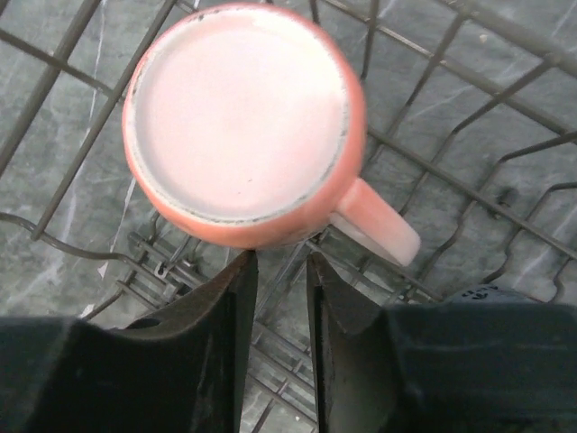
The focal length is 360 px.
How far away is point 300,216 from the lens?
0.112 meters

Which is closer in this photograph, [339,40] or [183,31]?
[183,31]

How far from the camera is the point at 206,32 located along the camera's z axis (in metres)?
0.115

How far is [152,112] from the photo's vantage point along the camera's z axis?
0.375 ft

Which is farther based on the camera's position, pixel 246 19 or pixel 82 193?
pixel 82 193

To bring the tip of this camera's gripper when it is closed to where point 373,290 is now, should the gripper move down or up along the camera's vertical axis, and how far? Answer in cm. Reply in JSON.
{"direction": "down", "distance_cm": 2.7}

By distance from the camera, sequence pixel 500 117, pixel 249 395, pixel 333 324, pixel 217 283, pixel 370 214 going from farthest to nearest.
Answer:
pixel 249 395 → pixel 500 117 → pixel 370 214 → pixel 217 283 → pixel 333 324

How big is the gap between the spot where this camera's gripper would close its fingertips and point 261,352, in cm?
9.0

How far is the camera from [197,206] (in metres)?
0.111

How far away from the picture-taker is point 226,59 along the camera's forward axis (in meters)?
0.114

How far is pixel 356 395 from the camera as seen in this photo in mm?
62

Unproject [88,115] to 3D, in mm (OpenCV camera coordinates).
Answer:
(-131, -63, 223)

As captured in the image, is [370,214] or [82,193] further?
[82,193]

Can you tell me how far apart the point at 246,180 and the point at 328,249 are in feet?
0.337

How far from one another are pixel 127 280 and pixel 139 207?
1.81 inches

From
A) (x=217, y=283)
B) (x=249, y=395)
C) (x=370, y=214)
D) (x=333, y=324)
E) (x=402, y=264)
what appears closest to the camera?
(x=333, y=324)

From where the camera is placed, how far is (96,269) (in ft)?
0.736

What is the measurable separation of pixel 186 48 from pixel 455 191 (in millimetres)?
153

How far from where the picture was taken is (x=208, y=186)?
0.113 m

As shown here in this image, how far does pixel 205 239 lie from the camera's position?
0.396 feet

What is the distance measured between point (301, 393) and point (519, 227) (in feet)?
0.507

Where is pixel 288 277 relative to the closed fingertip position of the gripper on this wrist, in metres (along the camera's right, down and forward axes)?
(-0.001, 0.020, 0.058)

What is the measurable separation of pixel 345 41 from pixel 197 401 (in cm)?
19.7

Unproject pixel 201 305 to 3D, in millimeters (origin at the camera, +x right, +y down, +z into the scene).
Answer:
(-22, 22, 85)

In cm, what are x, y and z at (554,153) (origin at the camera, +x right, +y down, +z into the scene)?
(13.9, -3.2, 18.8)

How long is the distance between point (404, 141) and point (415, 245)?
0.248ft

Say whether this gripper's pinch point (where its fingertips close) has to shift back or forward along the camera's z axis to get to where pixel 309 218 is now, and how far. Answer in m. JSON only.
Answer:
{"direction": "back", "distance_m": 0.036}
